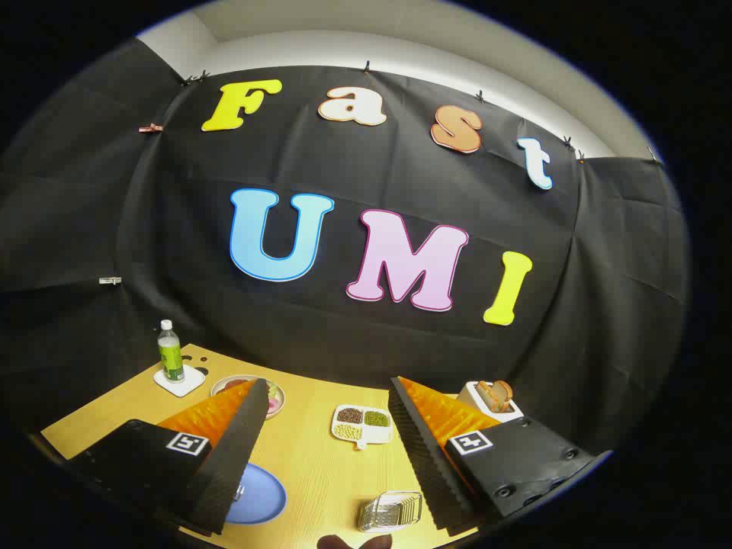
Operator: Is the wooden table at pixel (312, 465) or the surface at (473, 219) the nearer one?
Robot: the wooden table at pixel (312, 465)
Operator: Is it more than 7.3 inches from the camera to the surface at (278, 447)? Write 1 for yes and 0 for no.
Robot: 1
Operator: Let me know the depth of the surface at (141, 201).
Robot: 25.6 inches
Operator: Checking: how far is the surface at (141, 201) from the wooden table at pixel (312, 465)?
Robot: 45.7 inches
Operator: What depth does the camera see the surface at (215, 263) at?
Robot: 28.4 inches
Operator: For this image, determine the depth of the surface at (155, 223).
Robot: 26.9 inches
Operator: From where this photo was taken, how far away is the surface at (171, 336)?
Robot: 18.8 inches
